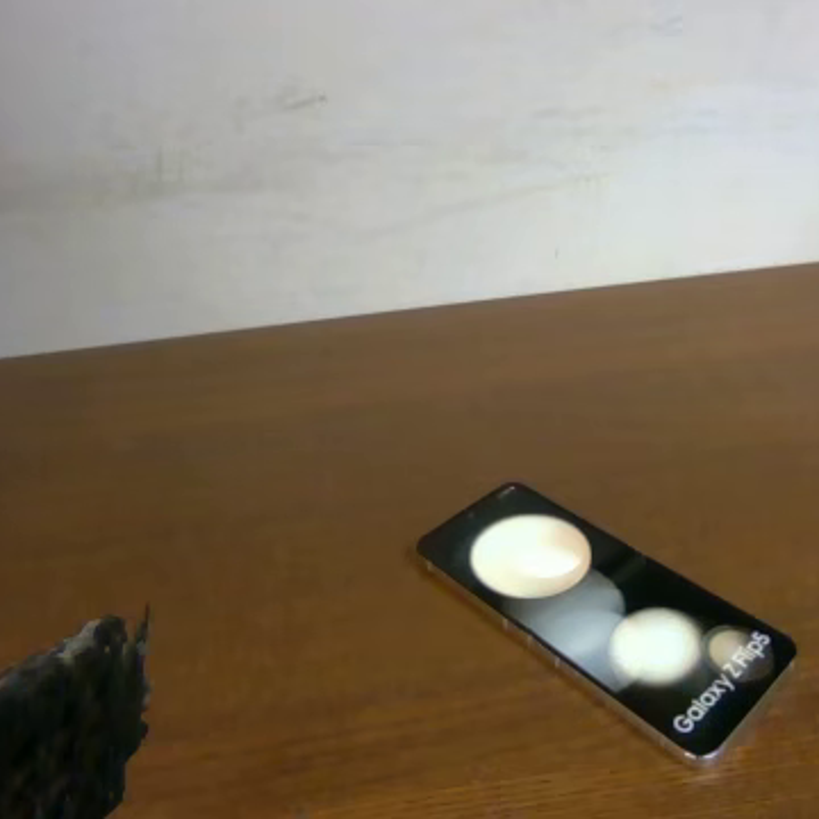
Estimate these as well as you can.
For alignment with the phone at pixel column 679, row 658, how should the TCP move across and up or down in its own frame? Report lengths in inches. 2.8 inches to the right, then 5.8 inches down
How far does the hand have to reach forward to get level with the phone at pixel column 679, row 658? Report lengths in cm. 15.0 centimeters
